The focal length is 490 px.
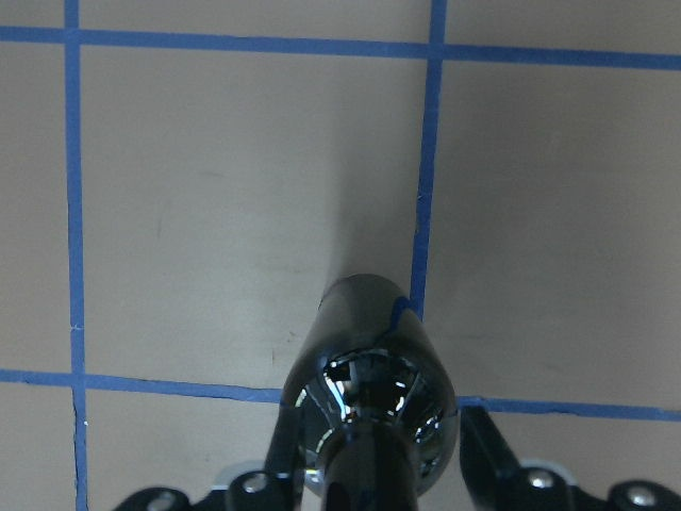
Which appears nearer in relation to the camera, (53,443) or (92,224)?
(92,224)

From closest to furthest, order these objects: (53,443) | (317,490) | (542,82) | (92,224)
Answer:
(317,490), (542,82), (92,224), (53,443)

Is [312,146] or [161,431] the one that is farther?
[161,431]

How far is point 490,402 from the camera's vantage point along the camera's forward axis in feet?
1.161

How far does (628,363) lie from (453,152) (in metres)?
0.194

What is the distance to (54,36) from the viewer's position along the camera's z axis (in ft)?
1.066

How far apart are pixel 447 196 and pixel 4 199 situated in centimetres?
30.7

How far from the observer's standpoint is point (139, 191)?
0.338m

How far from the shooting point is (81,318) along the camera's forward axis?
352 millimetres

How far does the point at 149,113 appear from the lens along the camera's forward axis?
33.0 centimetres

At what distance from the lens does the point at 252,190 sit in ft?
1.102

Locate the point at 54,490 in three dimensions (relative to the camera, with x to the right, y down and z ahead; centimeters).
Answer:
(-22.1, 17.9, 37.3)

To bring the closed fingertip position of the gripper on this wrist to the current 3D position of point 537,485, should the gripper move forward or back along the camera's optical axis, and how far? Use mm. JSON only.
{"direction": "back", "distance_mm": 52}

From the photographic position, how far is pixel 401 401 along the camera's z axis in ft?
0.593

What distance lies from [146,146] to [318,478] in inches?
10.09

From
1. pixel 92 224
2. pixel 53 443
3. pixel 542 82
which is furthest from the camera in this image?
pixel 53 443

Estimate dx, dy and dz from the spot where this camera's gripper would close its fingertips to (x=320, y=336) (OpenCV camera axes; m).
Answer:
(-0.022, -0.024, 0.049)

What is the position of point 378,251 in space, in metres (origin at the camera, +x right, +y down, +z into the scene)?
(0.023, -0.002, 0.340)

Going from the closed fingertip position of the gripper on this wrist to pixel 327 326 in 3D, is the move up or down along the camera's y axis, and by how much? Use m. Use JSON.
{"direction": "up", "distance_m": 0.026}

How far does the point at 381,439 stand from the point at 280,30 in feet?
0.881

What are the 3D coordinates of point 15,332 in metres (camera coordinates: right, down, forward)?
(-0.239, 0.056, 0.355)

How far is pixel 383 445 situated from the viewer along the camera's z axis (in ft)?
0.499

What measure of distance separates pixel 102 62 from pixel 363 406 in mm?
290

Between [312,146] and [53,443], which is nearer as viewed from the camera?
[312,146]

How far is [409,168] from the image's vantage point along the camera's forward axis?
33.1cm

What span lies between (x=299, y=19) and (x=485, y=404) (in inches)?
11.54

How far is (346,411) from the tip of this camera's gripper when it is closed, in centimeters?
1.8
